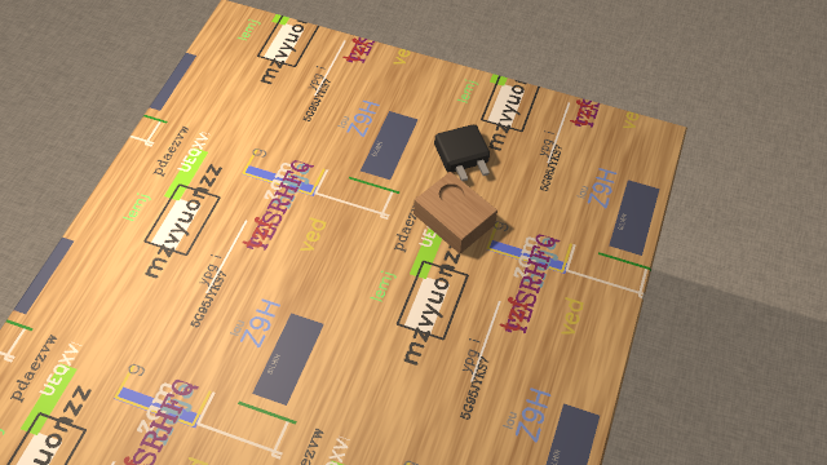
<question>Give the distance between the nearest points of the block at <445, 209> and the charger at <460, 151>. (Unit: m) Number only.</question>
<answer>0.009</answer>
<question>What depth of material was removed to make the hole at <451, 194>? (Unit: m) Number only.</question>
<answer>0.005</answer>
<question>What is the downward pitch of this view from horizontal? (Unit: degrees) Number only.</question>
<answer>57</answer>
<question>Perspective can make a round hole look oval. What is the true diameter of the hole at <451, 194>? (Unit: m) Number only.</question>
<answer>0.024</answer>
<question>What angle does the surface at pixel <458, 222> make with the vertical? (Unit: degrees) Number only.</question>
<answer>90</answer>
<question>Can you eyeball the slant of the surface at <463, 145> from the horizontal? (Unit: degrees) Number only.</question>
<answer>0</answer>
